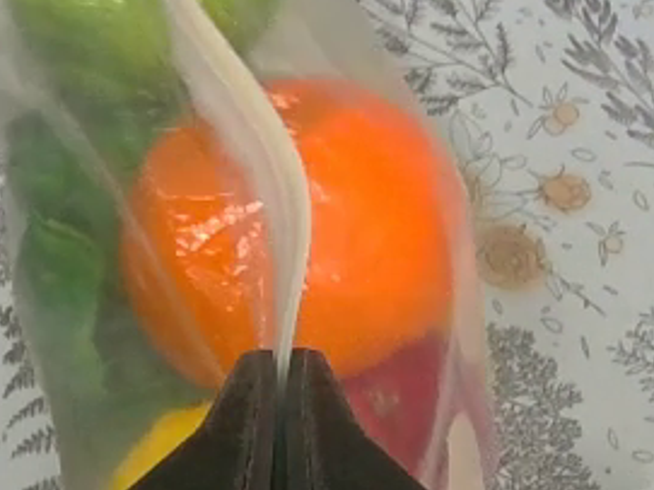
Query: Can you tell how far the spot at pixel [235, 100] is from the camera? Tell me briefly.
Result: Approximately 16.4 cm.
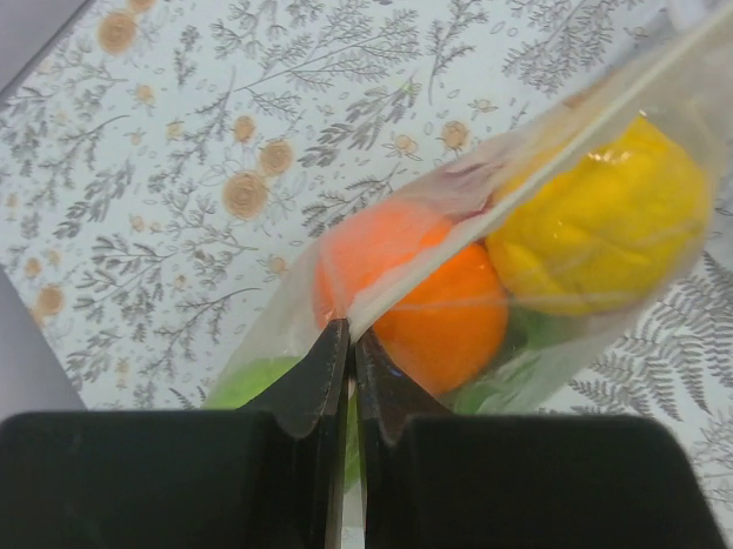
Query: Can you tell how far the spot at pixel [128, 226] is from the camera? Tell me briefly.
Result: Approximately 40.7 cm.
